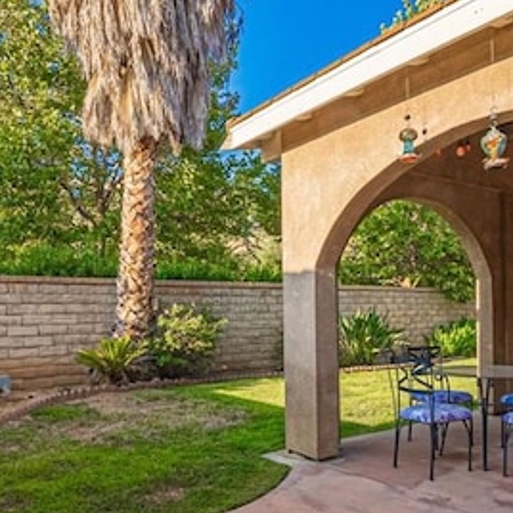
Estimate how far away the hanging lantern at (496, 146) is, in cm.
396.7
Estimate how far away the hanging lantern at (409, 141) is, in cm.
446.9
